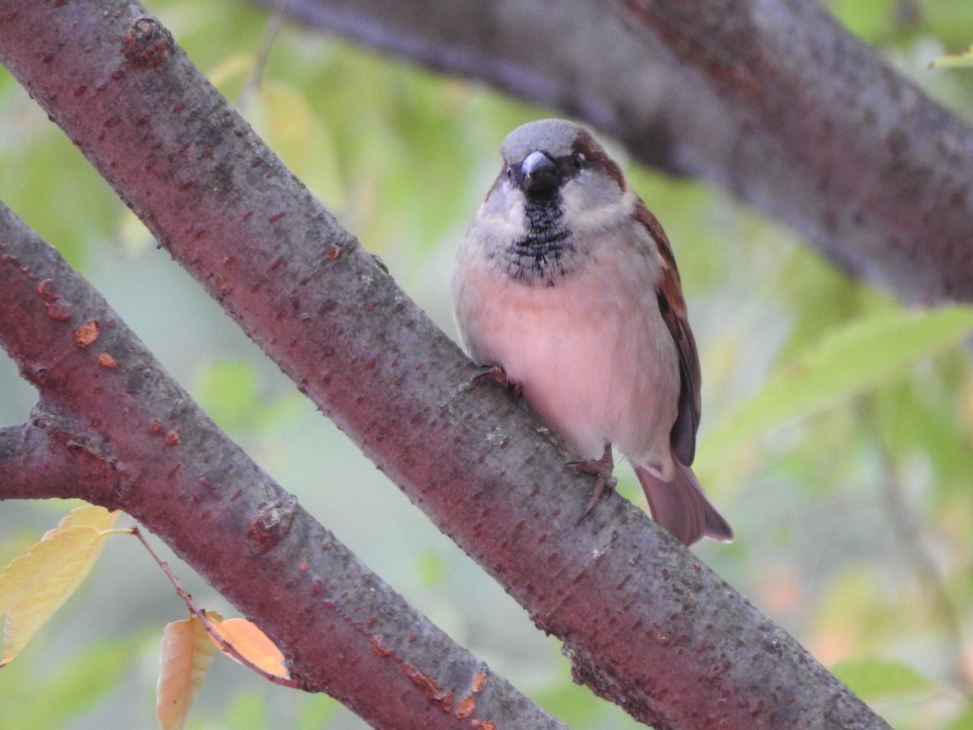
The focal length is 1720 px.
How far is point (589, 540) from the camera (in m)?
0.47
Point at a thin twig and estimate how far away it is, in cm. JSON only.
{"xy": [206, 620], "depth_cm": 44.3}
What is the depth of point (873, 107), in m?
0.63
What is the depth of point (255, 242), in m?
0.45
